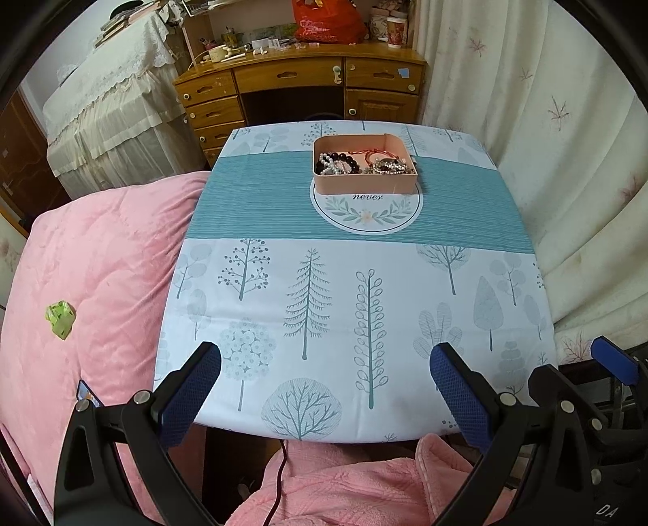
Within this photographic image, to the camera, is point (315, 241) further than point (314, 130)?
No

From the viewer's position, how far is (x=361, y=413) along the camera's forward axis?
0.903 ft

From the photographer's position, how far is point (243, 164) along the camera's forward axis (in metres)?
0.486

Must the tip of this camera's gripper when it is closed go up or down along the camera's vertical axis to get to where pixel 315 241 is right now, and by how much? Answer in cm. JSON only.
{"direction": "up", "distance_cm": 8.6}

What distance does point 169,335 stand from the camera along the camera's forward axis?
332 mm

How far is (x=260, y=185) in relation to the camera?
0.451 m

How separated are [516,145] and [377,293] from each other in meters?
0.464

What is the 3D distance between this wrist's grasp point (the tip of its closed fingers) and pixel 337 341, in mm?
196

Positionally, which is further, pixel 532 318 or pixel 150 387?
pixel 150 387

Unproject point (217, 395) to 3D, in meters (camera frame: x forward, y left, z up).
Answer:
(0.292, 0.144, -0.167)

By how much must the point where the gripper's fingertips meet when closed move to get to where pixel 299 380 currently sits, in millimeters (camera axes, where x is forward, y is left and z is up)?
(169, 30, -101)

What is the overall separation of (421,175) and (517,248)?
0.781 feet

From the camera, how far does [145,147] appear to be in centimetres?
102.8

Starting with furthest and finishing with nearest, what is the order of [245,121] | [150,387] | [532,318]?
[245,121] > [150,387] > [532,318]

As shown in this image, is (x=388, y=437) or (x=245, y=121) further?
(x=245, y=121)

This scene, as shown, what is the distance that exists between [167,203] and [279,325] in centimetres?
58.2

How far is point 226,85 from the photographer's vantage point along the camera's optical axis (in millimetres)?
859

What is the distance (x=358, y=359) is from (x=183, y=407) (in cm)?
26.0

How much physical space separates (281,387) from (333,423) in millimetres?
82

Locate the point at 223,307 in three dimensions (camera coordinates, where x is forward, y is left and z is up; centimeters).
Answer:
(34.8, 14.7, -4.9)

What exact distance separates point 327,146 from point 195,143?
1.222m

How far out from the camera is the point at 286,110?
4.230ft

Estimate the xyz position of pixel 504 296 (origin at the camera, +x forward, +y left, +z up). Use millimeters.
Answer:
(323, -291, -36)

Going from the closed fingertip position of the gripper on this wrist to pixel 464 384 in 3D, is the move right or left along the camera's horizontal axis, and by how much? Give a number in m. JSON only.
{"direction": "right", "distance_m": 0.053}

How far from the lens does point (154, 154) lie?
1.090 meters

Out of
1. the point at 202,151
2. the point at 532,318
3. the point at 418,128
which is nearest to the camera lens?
the point at 532,318

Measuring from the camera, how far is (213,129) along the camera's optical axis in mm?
1090
